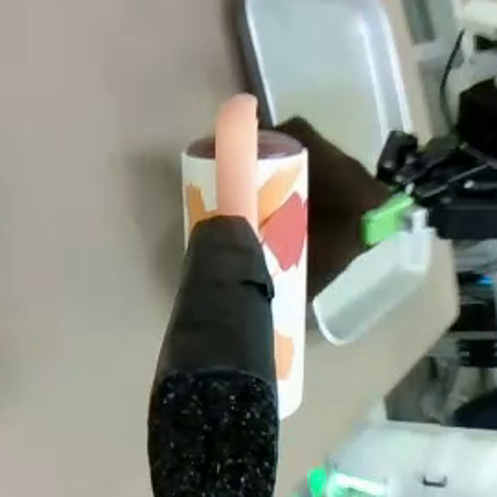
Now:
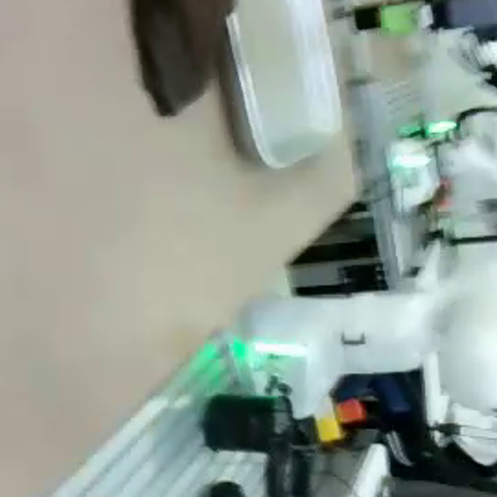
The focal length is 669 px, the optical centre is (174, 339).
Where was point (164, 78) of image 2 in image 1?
hidden
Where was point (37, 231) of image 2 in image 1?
[50, 490]
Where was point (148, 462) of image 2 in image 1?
out of view
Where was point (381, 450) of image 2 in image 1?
out of view
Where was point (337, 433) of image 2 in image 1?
out of view
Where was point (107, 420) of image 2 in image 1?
out of view
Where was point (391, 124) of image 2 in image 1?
out of view
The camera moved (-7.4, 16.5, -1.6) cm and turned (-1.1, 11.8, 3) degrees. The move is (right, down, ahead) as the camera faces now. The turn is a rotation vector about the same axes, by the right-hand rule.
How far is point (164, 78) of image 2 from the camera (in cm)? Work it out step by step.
In image 1: hidden, so can't triangulate
Depth: about 51.9 cm
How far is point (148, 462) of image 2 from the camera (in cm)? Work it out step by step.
In image 1: out of view, so can't triangulate
Depth: about 76.8 cm
